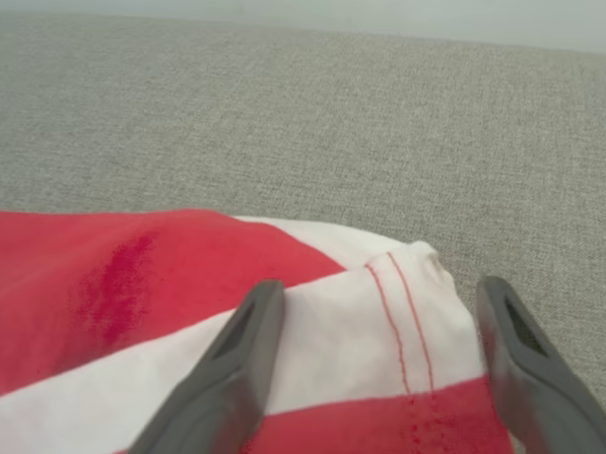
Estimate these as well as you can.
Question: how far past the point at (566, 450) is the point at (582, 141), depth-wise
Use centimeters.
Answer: about 13.3 centimetres

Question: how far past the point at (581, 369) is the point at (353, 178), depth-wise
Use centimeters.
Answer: about 7.1 centimetres

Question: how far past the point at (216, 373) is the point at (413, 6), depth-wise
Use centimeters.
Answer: about 31.9 centimetres

